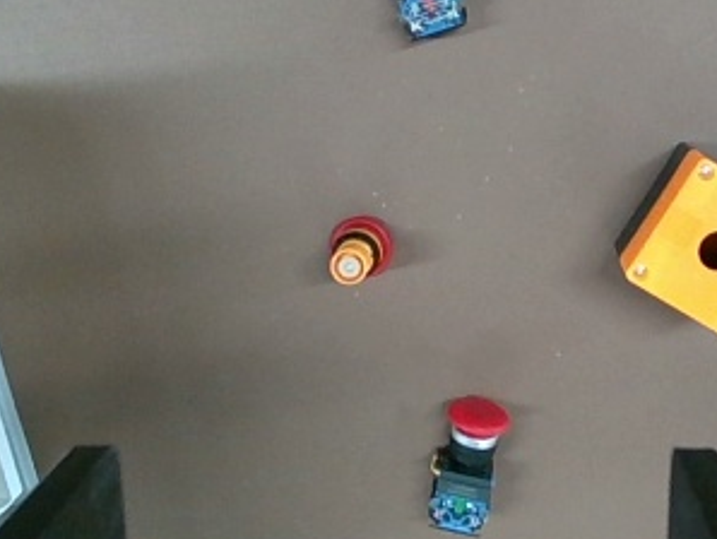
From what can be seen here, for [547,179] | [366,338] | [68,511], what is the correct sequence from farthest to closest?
[366,338] > [547,179] > [68,511]

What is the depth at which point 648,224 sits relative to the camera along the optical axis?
0.49m

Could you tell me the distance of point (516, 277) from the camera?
56.6cm

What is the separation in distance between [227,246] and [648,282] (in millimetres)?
256

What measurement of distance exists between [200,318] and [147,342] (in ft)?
0.13

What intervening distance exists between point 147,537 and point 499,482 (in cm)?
23.5

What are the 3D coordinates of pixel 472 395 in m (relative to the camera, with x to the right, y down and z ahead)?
(0.073, 0.078, 0.592)

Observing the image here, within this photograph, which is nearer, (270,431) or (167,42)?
(167,42)

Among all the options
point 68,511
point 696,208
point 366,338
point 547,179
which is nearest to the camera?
point 68,511

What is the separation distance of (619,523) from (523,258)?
18.6 cm

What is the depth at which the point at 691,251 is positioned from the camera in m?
0.48

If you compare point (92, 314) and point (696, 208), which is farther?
point (92, 314)

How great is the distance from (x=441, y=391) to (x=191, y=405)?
160 millimetres

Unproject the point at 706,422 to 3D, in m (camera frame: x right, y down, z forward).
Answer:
(0.217, 0.096, 0.573)

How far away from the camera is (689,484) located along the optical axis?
137mm

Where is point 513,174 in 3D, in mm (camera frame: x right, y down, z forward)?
(93, -57, 548)

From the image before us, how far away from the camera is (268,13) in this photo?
544 mm

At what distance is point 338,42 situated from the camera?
0.54m

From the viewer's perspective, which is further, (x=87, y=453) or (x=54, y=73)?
(x=54, y=73)

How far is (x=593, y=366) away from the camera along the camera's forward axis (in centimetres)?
57.4

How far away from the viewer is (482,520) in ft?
1.91

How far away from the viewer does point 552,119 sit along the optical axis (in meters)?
0.54

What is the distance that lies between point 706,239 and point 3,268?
16.85 inches
